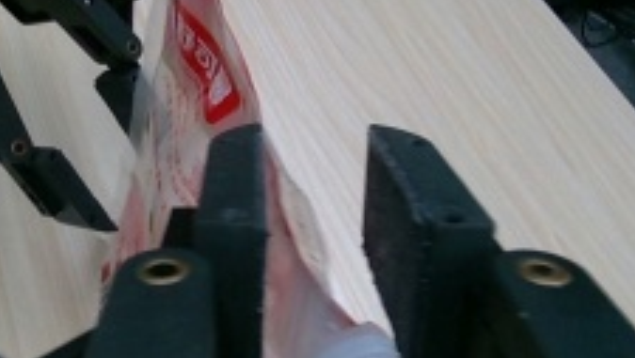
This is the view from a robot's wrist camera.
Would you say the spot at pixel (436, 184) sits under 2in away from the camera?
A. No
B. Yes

A.

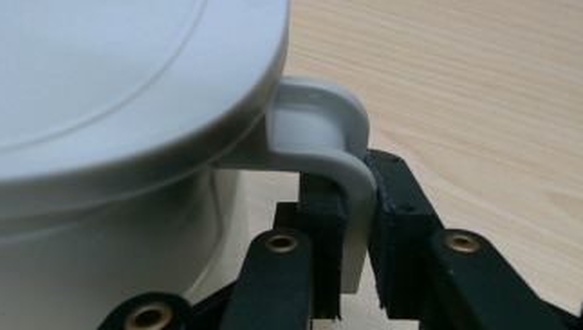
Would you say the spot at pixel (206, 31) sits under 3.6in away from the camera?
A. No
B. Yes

B.

